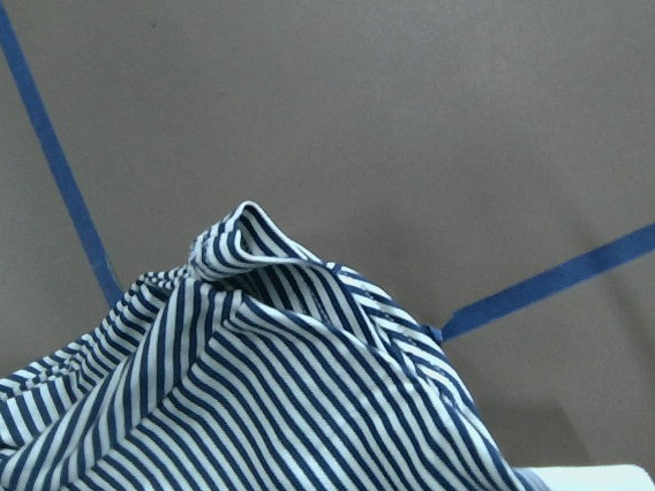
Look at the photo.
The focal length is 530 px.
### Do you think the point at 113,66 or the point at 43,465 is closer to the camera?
The point at 43,465.

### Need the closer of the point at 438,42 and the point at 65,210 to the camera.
That's the point at 438,42.

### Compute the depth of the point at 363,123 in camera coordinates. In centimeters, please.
Close to 23.3 cm.

